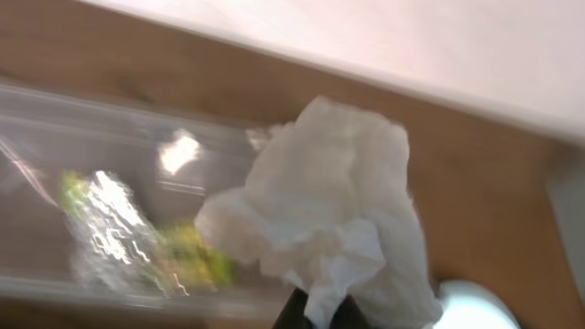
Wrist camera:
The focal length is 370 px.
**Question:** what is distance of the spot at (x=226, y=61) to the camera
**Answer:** 457 mm

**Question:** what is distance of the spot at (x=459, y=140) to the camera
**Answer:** 485 mm

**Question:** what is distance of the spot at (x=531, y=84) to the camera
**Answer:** 463 mm

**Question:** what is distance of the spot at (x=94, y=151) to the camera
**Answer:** 330 mm

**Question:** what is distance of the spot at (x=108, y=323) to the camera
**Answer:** 300 mm

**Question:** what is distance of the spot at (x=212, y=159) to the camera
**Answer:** 372 mm

